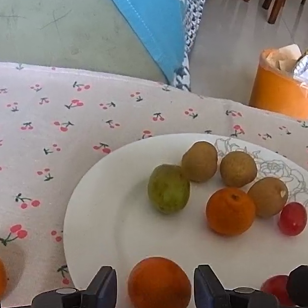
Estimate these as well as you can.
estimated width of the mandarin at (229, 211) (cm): 3.3
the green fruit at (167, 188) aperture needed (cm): 2.7
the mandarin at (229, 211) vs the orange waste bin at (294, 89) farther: orange waste bin
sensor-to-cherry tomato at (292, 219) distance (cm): 23.7
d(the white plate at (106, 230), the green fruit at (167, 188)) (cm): 4.6
